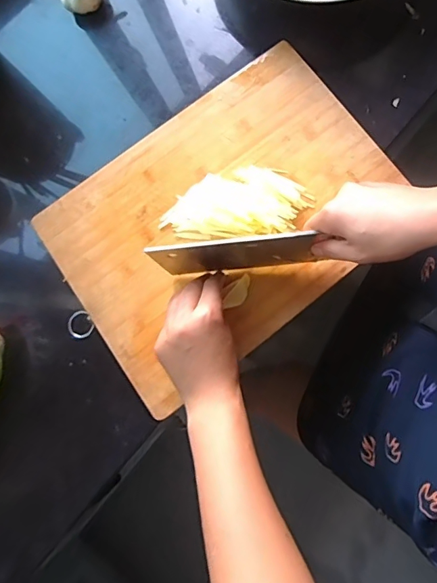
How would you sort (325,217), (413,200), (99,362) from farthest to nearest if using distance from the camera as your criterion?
1. (99,362)
2. (325,217)
3. (413,200)

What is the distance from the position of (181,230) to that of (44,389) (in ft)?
0.74

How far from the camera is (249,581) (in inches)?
13.44

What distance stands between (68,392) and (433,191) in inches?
17.03

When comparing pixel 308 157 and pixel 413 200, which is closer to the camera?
pixel 413 200

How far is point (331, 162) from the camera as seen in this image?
0.49 meters

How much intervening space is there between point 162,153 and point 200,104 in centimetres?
7.6

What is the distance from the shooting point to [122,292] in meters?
0.52

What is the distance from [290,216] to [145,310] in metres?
0.19

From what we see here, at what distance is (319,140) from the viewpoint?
491mm

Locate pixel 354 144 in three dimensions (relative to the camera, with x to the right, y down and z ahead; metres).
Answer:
(0.159, -0.173, 0.483)

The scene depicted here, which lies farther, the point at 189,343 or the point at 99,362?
the point at 99,362

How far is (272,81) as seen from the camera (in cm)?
50.1

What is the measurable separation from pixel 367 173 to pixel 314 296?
6.03 inches

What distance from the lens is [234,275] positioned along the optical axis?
1.626ft

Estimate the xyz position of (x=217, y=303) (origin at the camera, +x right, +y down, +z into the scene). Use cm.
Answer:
(0.3, 0.6, 43.4)

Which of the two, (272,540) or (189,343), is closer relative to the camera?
(272,540)

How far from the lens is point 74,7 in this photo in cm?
56.2

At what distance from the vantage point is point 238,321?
492 mm

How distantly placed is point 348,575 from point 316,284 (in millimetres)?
1687

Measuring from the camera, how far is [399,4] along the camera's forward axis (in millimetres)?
507

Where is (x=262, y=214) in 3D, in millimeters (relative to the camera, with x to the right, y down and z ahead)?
(50, -88, 476)

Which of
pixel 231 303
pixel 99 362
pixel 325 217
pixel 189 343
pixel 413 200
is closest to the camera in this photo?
pixel 413 200
